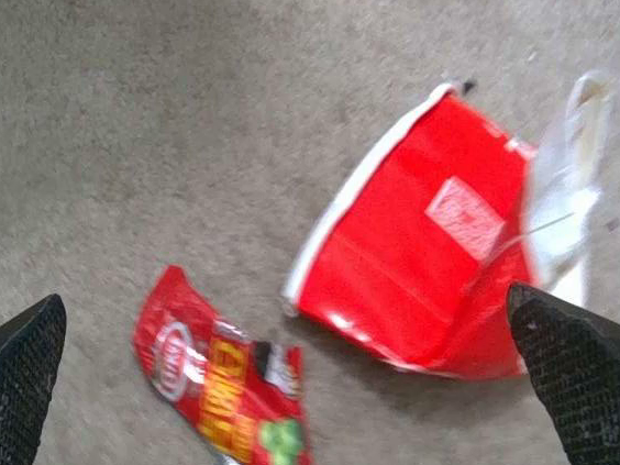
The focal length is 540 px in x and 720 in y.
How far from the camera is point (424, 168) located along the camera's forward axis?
0.854ft

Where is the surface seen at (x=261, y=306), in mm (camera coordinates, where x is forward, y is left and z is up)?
(218, 21, -23)

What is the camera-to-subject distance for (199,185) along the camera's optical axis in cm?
24.3

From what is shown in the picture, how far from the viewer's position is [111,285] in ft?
0.66

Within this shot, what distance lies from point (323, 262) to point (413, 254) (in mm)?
39

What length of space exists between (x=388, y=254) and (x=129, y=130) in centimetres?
12.7

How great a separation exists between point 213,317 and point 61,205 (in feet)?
0.26

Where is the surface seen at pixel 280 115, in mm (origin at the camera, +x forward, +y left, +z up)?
(285, 16, 45)

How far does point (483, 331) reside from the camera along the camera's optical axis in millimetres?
194

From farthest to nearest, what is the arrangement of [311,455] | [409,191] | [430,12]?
1. [430,12]
2. [409,191]
3. [311,455]

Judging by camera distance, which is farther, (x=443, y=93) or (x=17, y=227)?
(x=443, y=93)

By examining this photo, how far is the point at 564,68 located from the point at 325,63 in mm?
184

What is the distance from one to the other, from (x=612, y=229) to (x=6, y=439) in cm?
31.7

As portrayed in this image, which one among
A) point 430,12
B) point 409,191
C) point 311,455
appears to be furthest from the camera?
point 430,12

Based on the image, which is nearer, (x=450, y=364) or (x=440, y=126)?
(x=450, y=364)

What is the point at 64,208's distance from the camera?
0.21 meters

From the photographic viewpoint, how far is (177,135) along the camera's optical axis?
254mm

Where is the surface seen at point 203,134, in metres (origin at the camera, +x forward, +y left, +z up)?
(0.260, 0.053, 0.036)

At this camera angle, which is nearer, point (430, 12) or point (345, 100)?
point (345, 100)

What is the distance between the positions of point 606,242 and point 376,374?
0.17 metres

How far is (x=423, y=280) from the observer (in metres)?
0.22

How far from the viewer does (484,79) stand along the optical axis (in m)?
0.36

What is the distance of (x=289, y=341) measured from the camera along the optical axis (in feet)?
0.70
